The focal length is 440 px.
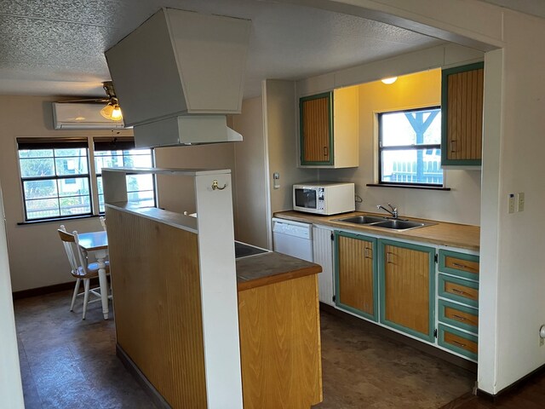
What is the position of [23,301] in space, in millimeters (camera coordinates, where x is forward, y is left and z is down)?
(5055, 2859, 1109)

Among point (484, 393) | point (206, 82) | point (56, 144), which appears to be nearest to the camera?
point (206, 82)

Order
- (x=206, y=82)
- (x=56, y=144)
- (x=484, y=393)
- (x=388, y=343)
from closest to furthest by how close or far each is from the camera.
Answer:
(x=206, y=82)
(x=484, y=393)
(x=388, y=343)
(x=56, y=144)

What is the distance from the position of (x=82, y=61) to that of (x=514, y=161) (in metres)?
3.08

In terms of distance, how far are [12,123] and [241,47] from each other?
3797 millimetres

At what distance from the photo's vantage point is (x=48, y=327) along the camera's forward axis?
14.0 feet

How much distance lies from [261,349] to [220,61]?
1551mm

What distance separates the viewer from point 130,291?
3.19m

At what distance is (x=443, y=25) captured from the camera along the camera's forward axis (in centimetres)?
216

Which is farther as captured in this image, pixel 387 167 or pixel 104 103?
pixel 104 103

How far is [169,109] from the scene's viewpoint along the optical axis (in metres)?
2.44

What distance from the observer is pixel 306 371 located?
8.39 ft

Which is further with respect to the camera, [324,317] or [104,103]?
[104,103]

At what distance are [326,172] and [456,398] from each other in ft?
9.20

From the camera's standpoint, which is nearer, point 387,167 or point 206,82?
point 206,82

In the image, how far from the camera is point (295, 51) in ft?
10.8

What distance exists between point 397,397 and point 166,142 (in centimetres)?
216

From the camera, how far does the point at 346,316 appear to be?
4.10 m

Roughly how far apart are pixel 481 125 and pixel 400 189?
1.22m

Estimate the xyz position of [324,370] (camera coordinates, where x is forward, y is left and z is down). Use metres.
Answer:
(3.22, -0.38, 1.21)

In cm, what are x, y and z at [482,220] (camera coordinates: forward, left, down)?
(266, -127, 10)

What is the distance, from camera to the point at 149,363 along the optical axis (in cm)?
297

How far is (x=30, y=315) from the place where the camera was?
15.0ft
